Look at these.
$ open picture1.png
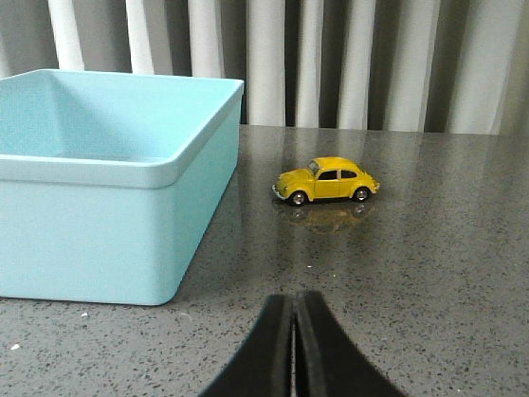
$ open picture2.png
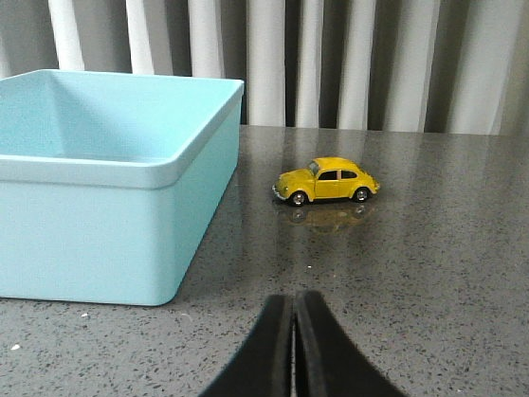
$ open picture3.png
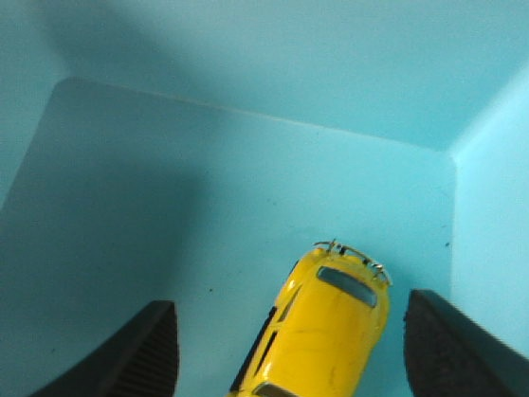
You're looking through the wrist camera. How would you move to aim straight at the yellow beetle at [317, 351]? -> The gripper is lined up with the yellow beetle at [317, 351] once it moves 0.7 cm to the right and 4.7 cm down.
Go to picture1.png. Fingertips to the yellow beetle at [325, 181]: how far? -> Distance from the fingertips to the yellow beetle at [325, 181]: 35.7 cm.
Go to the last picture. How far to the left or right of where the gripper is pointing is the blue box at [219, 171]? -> The lateral offset of the blue box at [219, 171] from the gripper fingertips is 4.1 cm to the left.
